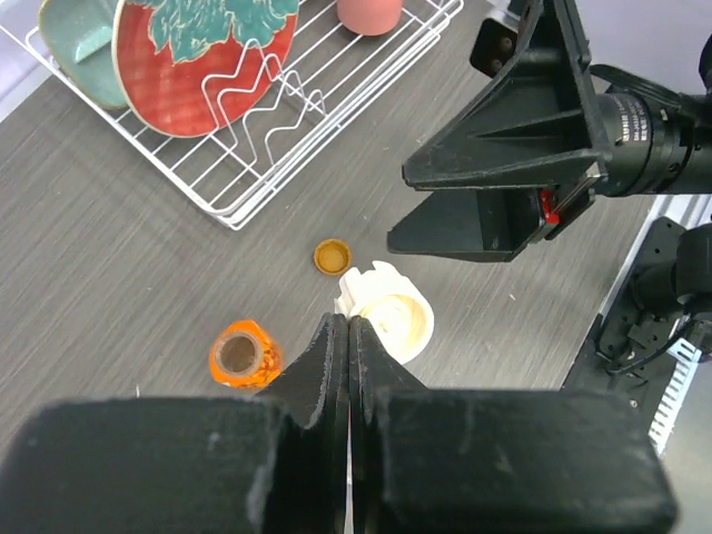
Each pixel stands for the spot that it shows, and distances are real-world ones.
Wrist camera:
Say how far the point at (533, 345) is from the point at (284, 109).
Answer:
It's about 40.3 cm.
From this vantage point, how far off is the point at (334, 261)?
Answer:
49.4 cm, roughly.
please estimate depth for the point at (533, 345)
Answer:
It's about 49.4 cm away.
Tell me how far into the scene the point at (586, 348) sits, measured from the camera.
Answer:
49.8 cm, roughly.
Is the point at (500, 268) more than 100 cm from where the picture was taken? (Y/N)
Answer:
N
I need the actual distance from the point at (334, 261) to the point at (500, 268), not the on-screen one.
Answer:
Roughly 19.4 cm in a straight line.
